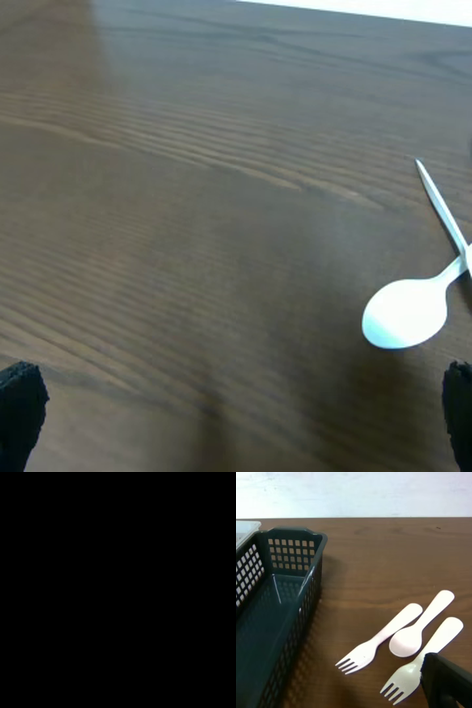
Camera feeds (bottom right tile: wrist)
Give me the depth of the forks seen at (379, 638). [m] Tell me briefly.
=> The range from the camera to the forks seen at (379, 638) is 0.285 m.
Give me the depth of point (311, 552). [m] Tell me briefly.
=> The range from the camera to point (311, 552) is 0.342 m.
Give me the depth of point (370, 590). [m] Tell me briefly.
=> The range from the camera to point (370, 590) is 0.360 m.
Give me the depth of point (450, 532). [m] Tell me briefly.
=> The range from the camera to point (450, 532) is 0.522 m.
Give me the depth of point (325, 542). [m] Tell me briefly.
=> The range from the camera to point (325, 542) is 0.306 m.
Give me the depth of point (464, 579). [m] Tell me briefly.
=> The range from the camera to point (464, 579) is 0.391 m.
